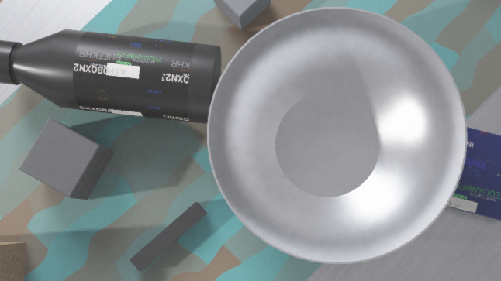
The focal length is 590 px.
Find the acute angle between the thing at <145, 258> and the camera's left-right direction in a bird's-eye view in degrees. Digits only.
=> 41
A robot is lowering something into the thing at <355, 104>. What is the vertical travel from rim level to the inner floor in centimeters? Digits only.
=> 6.1
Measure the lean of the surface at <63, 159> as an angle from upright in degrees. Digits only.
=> 90
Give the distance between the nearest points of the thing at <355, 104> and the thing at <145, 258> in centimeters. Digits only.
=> 3.3
